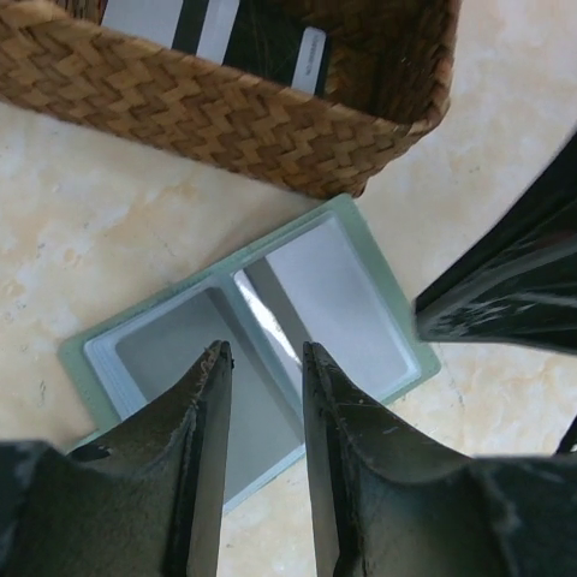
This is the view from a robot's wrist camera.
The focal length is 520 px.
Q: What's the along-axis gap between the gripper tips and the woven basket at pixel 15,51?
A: 4.5 inches
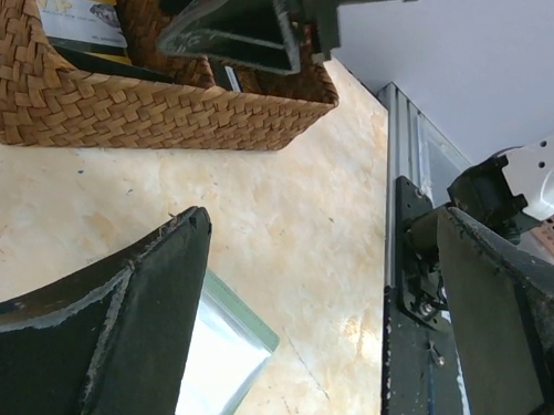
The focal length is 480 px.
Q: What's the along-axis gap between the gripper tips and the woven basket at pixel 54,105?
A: 4.2 inches
